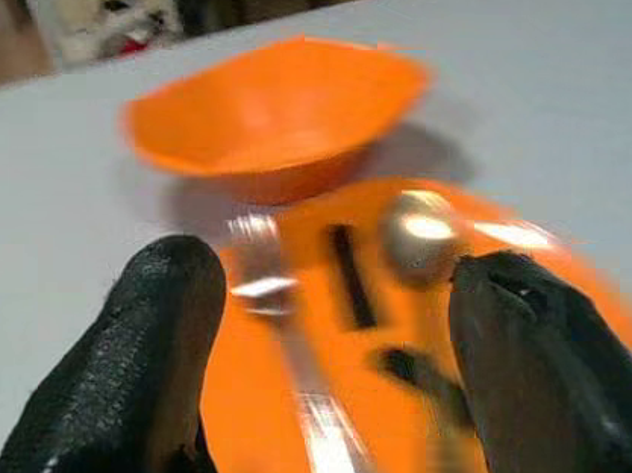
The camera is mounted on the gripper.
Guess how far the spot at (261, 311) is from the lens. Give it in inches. ~12 inches
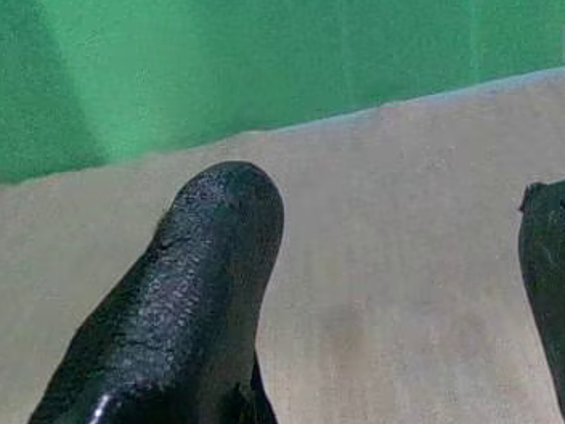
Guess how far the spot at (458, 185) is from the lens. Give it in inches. ~13 inches
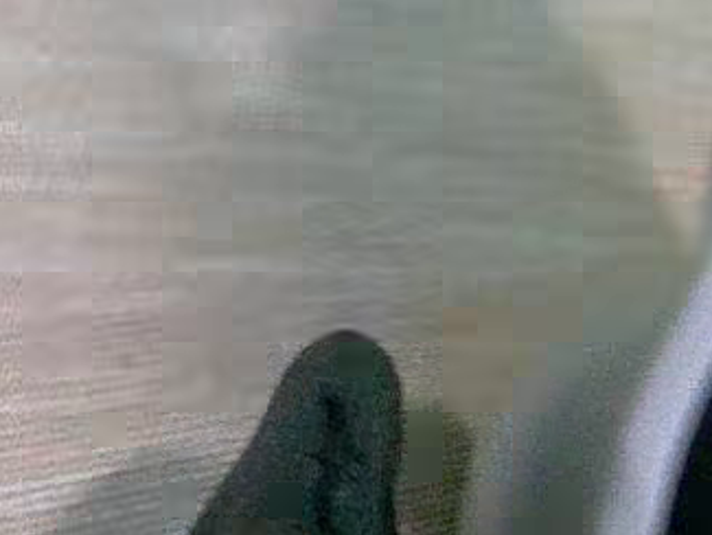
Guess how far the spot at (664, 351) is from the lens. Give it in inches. ~2 inches
